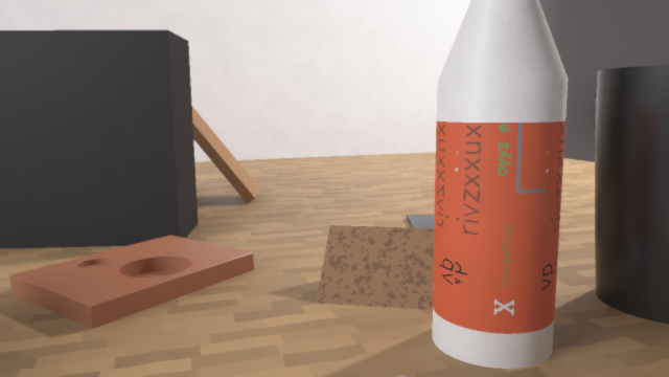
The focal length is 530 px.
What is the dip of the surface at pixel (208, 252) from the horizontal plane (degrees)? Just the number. 0
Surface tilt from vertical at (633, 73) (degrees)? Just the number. 1
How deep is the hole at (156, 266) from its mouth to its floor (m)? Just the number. 0.010
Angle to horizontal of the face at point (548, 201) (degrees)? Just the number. 90
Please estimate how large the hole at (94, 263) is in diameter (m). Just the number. 0.019
